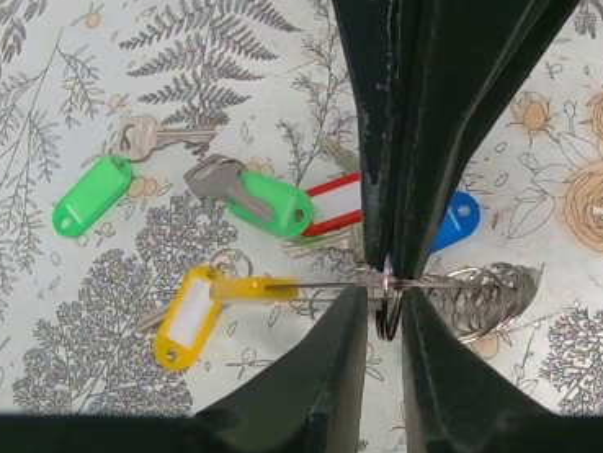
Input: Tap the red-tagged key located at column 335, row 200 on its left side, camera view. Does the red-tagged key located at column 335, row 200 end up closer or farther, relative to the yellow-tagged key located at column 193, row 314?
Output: Farther.
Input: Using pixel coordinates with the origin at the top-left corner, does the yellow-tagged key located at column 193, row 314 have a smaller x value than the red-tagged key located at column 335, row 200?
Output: Yes.
